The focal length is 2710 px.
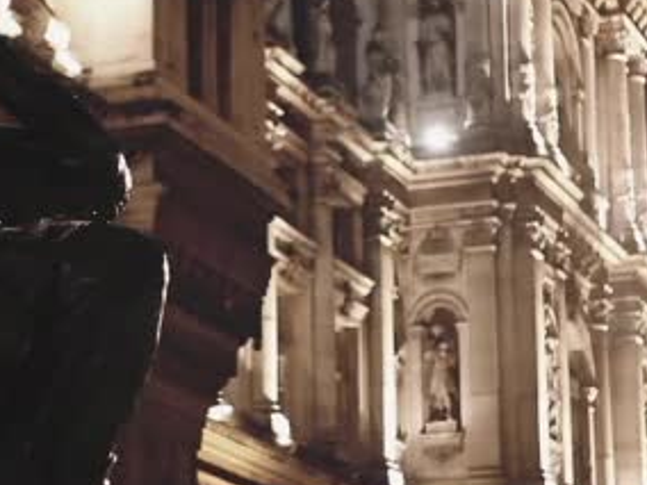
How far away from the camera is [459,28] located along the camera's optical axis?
44090 millimetres

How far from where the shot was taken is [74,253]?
6181 millimetres

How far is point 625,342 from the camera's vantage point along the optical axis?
160 feet

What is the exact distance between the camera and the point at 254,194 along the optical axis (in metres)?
21.9

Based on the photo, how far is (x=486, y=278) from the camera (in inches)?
1670

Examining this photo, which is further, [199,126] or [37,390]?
[199,126]

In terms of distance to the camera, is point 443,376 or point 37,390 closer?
point 37,390

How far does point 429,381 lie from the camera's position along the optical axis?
1677 inches

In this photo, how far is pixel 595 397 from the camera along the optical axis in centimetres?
4715

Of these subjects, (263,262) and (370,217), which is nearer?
(263,262)

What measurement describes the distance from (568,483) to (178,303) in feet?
76.4

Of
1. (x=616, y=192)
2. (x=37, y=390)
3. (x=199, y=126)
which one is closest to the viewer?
(x=37, y=390)

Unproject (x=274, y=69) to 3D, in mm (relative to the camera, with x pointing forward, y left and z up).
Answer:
(36817, 665, 2352)

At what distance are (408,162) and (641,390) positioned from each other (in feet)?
29.1

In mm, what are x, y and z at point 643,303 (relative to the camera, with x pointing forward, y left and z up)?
(49200, -5776, -1109)

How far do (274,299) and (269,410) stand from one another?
194 cm

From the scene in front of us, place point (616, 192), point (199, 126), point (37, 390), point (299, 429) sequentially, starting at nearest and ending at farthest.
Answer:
point (37, 390)
point (199, 126)
point (299, 429)
point (616, 192)

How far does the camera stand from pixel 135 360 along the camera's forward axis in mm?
6250

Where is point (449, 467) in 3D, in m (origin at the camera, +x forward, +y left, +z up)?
(41.82, -1.94, -3.47)

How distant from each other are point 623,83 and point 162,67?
30.5m

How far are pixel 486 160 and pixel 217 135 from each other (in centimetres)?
2097

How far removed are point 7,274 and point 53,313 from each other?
0.14 meters

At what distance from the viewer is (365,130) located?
40401mm
